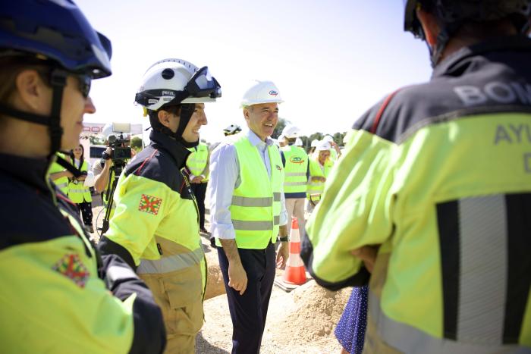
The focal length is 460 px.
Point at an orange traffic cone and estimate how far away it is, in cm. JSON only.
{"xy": [294, 258], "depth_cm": 487.2}
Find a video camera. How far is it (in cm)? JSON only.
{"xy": [120, 143], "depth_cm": 458.3}
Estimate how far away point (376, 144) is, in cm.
182.7
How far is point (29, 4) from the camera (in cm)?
185.0
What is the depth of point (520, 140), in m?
1.713
